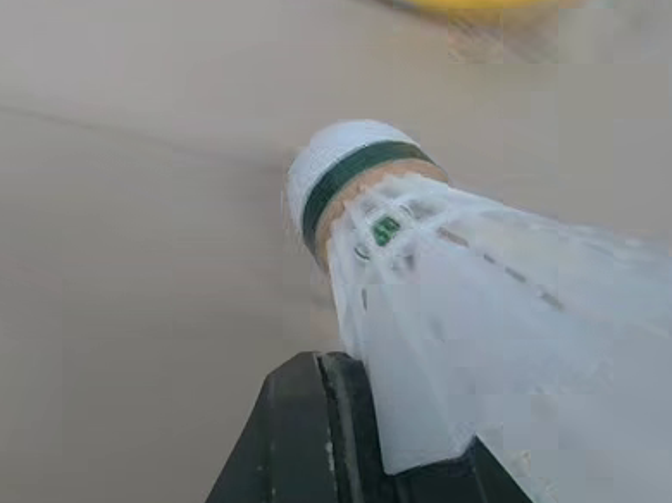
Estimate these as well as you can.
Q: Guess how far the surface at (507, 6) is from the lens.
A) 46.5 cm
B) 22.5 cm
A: B
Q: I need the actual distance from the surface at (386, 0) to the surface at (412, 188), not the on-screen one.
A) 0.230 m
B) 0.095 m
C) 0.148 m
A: C
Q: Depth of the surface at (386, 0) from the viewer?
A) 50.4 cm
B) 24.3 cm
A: B
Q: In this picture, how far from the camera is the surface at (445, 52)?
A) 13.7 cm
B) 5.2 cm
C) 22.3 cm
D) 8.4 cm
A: C
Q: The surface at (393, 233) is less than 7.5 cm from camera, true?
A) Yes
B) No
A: B
